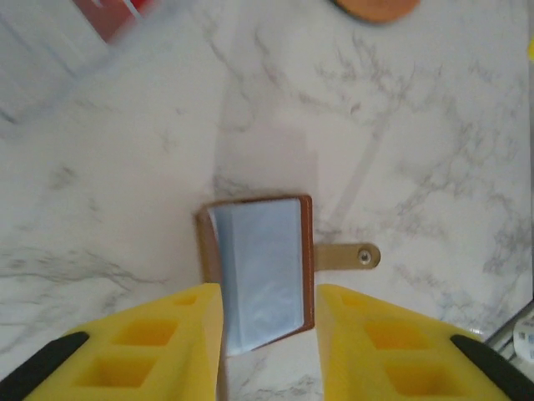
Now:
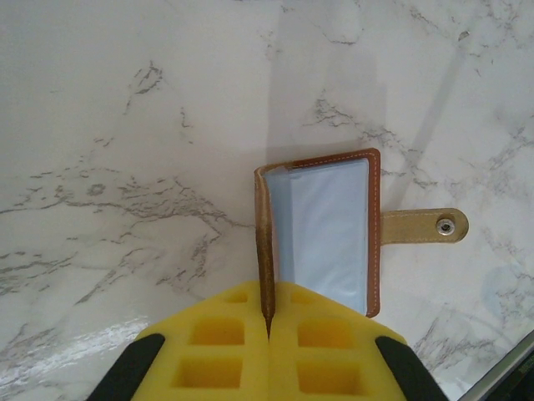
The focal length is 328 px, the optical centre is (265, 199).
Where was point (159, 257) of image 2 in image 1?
[73, 312]
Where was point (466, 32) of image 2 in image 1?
[358, 107]
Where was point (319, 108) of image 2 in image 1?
[215, 182]
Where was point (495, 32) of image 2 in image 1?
[388, 103]
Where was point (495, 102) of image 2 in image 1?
[396, 158]
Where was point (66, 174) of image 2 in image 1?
out of view
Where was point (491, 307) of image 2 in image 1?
hidden
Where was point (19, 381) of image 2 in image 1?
out of view
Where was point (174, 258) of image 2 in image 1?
[86, 312]
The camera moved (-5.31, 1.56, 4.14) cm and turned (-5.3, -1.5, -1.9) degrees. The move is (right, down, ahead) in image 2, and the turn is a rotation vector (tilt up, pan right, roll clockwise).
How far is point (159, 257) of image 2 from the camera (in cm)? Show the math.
Same point in image 1: (73, 312)
Lens distortion: small
Without the rotation = (73, 312) rotated by (5.3, 1.5, 1.9) degrees = (86, 272)
Disparity in x = 86 - 159 = -73 px
Pixels from centre = 86 - 265 = -179 px
Depth = (focal length × move right - pixels from centre × move ahead) / disparity = (328 × (-5.31) - (-179) × 4.14) / (-73) = (-1741.68 - (-741.06)) / (-73) = -1000.62 / (-73) = 13.7 cm
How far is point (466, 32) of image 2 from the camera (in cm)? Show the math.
Same point in image 1: (358, 107)
Lens distortion: small
Without the rotation = (358, 107) rotated by (5.3, 1.5, 1.9) degrees = (374, 76)
Disparity in x = 374 - 466 = -92 px
Pixels from centre = 374 - 265 = 109 px
Depth = (focal length × move right - pixels from centre × move ahead) / disparity = (328 × (-5.31) - 109 × 4.14) / (-92) = (-1741.68 - 451.26) / (-92) = -2192.94 / (-92) = 23.8 cm
